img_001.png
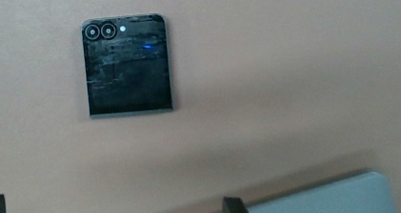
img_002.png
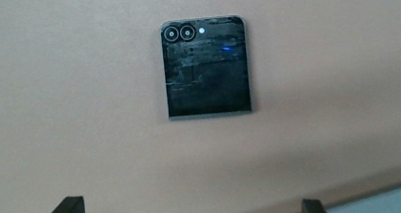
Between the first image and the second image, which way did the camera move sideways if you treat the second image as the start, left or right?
right
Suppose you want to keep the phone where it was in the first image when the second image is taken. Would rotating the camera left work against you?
yes
